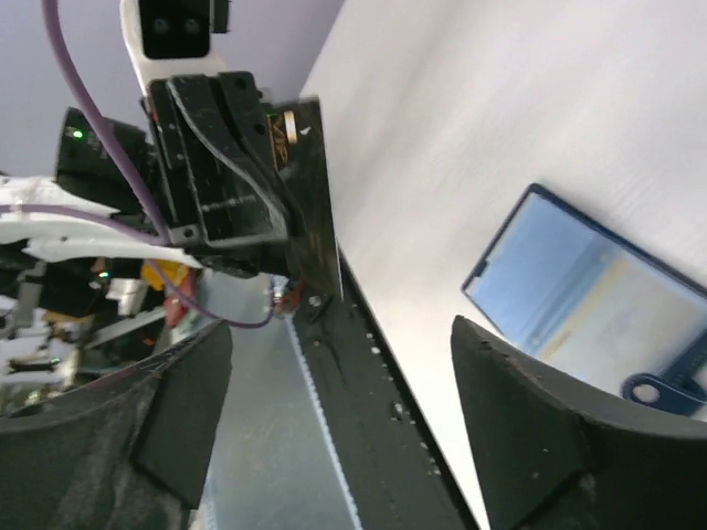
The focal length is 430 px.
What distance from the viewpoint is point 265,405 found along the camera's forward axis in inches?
23.99

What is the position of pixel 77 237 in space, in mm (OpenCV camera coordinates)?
(-283, -32, 441)

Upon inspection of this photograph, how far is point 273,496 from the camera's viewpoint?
1.823 ft

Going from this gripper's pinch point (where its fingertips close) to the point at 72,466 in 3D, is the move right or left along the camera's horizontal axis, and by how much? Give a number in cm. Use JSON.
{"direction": "left", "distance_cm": 3.6}

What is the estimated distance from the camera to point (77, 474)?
62 millimetres

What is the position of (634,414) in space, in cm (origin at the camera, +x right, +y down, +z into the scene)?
(4.8, 2.5, 7.2)

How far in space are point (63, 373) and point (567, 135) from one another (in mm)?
3005

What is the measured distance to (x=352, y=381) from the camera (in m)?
0.462

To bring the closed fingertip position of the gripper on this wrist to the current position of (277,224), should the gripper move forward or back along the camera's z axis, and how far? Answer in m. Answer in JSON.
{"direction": "forward", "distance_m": 0.066}

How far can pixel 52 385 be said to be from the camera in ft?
8.657

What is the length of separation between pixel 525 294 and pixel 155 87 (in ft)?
0.906

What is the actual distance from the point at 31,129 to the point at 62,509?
2.510ft

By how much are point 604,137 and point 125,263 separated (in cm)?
110.5

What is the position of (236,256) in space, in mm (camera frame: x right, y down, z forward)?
(-132, -14, 490)

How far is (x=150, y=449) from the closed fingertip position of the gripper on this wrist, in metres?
0.076

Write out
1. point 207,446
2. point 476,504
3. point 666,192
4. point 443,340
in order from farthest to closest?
1. point 443,340
2. point 476,504
3. point 666,192
4. point 207,446

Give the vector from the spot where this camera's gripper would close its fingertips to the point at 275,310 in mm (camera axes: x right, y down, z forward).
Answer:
(-104, 38, 452)

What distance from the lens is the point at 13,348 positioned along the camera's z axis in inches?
99.81

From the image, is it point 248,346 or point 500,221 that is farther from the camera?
point 248,346

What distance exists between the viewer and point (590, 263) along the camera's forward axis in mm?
278

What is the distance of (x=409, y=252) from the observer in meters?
0.429

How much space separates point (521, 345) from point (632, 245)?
3.81 inches

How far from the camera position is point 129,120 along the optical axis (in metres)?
0.680

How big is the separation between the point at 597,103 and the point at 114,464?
0.341m

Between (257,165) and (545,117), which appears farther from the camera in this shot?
(545,117)

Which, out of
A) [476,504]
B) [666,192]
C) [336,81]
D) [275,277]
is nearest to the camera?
[666,192]

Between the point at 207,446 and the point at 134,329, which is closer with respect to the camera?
the point at 207,446
